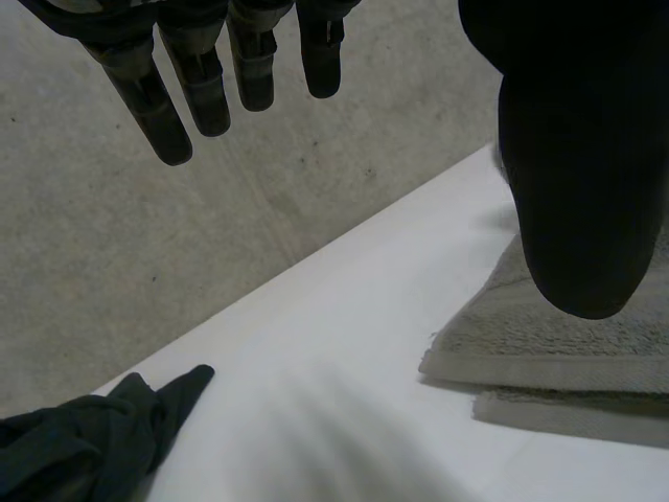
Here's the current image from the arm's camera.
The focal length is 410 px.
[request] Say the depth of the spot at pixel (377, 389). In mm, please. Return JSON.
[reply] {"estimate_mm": 299}
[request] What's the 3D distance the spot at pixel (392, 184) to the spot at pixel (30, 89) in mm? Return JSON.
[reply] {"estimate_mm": 587}
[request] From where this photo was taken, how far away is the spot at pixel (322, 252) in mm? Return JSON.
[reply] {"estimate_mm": 710}
